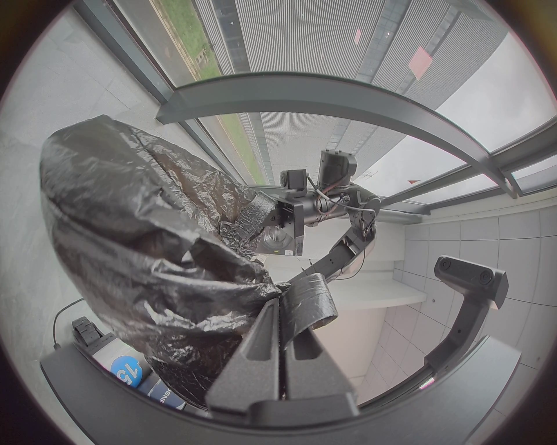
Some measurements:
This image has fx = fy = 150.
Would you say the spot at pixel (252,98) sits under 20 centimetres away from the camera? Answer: No.
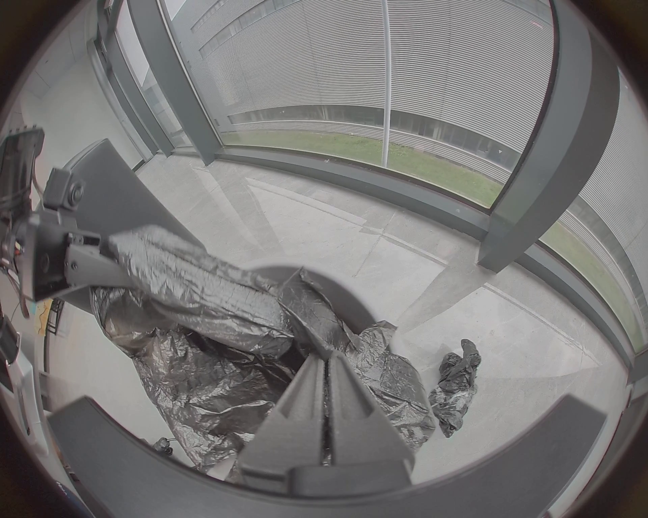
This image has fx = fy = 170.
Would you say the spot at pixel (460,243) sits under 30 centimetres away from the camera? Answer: No.
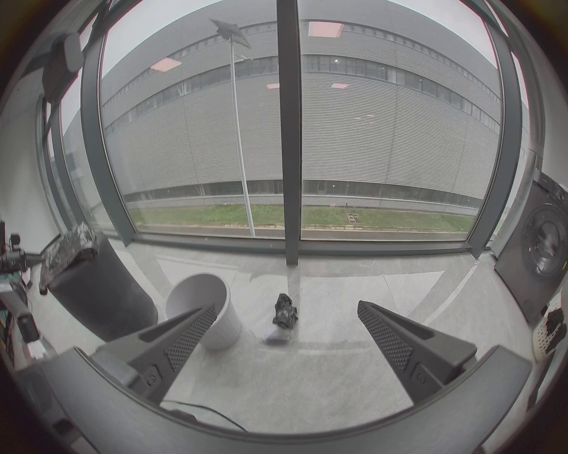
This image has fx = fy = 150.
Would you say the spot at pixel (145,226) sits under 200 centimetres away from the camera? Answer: Yes.
